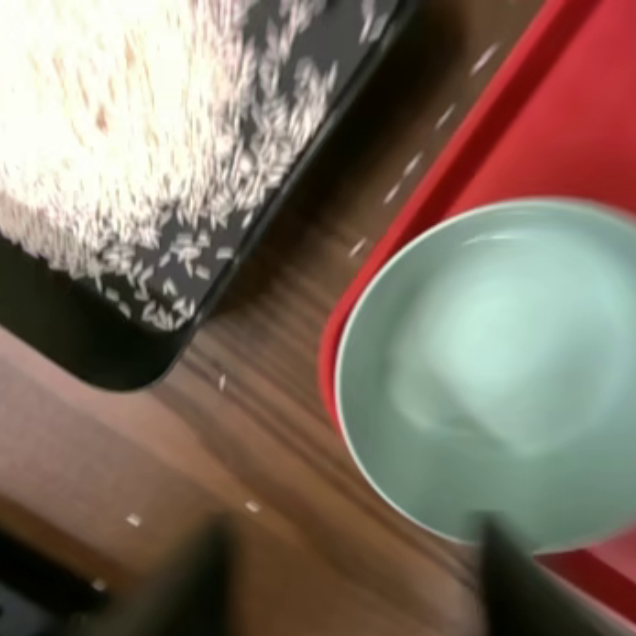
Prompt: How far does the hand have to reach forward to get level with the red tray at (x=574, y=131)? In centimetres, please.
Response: Something like 14.5 cm.

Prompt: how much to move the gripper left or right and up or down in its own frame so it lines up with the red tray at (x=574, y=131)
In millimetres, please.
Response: You'd move 76 mm to the right and 44 mm up.

